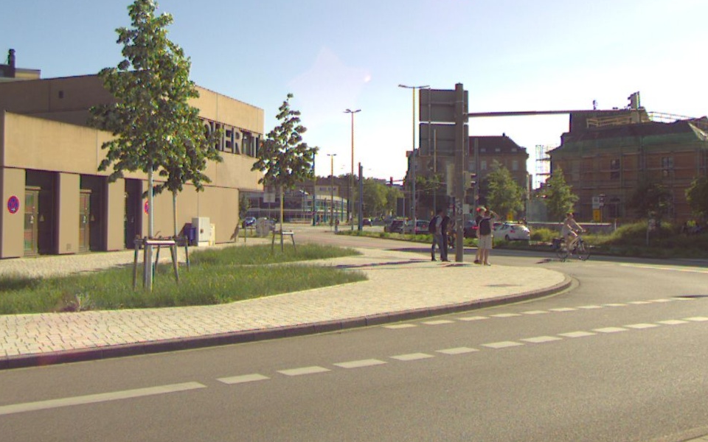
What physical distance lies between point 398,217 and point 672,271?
43897 millimetres

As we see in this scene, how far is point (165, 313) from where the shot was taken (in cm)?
993

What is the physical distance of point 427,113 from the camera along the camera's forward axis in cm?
2720

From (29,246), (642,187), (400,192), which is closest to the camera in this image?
(29,246)

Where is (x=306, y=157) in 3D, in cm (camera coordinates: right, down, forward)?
(-181, -227, 2688)

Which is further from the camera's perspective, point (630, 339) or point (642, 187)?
point (642, 187)

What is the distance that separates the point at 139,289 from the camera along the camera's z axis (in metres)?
11.8

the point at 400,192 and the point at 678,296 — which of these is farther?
the point at 400,192

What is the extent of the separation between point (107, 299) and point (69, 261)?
1027cm

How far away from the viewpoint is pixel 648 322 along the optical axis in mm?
10392

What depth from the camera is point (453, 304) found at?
40.0ft

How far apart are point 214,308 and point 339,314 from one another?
6.02 ft

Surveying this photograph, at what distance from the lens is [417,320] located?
10.5m

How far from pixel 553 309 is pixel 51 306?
768 cm

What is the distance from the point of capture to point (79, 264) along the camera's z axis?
20183 mm

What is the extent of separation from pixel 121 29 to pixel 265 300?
5.70 m

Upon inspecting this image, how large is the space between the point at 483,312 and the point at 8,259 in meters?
15.0

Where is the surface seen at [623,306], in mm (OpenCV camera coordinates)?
(4011, 1240, 11943)

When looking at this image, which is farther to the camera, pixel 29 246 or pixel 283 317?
pixel 29 246

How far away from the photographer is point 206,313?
9.82 metres

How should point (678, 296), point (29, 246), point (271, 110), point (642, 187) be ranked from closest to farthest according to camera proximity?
point (678, 296) → point (29, 246) → point (271, 110) → point (642, 187)

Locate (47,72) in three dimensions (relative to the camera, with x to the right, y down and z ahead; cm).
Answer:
(-1410, -660, 3162)

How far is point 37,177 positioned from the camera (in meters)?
23.8
